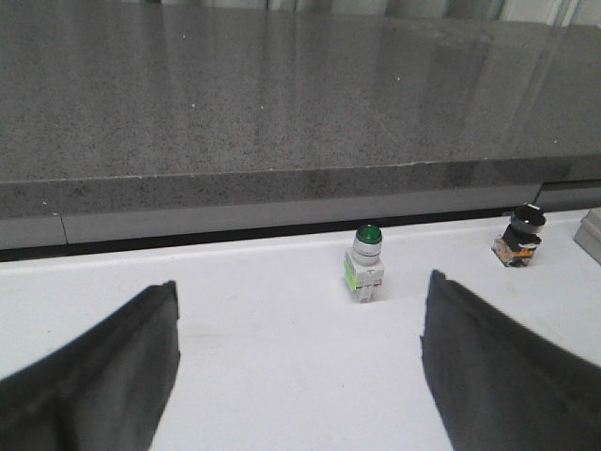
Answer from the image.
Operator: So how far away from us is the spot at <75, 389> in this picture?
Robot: About 2.8 inches
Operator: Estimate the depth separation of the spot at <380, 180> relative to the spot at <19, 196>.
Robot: About 3.8 inches
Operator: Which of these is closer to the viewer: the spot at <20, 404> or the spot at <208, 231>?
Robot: The spot at <20, 404>
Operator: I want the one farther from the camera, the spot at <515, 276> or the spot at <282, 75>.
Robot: The spot at <282, 75>
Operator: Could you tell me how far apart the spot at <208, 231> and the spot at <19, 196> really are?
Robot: About 7.1 inches
